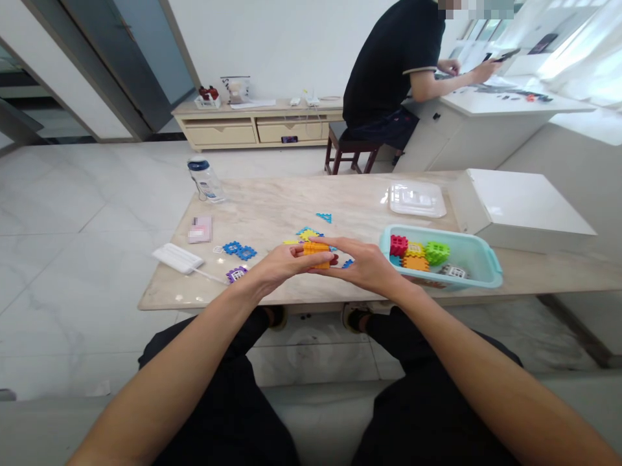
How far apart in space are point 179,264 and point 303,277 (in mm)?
358

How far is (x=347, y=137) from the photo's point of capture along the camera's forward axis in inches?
49.22

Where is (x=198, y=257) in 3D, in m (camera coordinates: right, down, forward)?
(-0.325, 0.094, 0.574)

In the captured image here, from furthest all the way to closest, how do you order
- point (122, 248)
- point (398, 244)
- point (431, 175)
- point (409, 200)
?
point (122, 248), point (431, 175), point (409, 200), point (398, 244)

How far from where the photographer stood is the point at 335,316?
0.94m

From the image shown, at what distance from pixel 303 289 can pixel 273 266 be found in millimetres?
275

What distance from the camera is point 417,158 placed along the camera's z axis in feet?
3.80

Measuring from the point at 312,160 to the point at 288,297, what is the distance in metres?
1.70

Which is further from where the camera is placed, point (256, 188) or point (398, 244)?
point (256, 188)

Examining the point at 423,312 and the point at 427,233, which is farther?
the point at 427,233

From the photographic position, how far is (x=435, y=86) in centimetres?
85.3

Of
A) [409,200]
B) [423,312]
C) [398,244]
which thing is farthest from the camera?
[409,200]

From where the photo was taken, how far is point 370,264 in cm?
30.9

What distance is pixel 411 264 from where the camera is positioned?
559 millimetres

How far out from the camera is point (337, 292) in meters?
0.55

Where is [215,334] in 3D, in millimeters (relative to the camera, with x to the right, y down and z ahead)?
(-126, 177, 265)

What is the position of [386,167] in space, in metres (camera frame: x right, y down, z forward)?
(0.594, -0.696, 1.671)

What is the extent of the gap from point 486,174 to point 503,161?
1.726 feet

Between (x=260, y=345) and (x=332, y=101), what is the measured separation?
2158 millimetres

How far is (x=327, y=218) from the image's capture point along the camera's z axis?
0.74m

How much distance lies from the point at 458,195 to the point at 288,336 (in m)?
1.00

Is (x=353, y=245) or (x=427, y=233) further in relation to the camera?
(x=427, y=233)

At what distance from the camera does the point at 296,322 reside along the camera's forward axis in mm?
912
